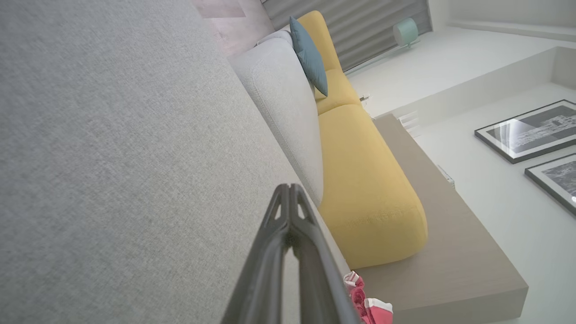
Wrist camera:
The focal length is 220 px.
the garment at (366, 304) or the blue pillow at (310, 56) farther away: The blue pillow
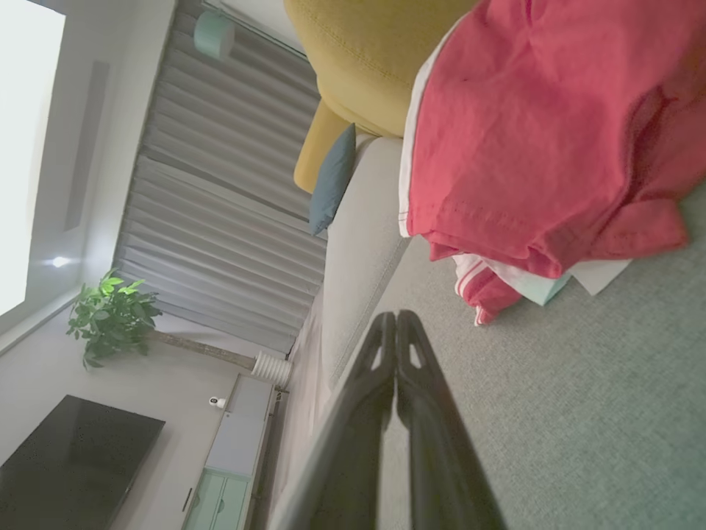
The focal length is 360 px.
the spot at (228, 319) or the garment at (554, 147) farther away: The spot at (228, 319)
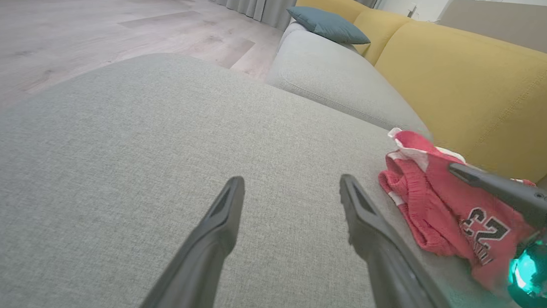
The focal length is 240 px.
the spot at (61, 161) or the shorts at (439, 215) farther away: The shorts at (439, 215)
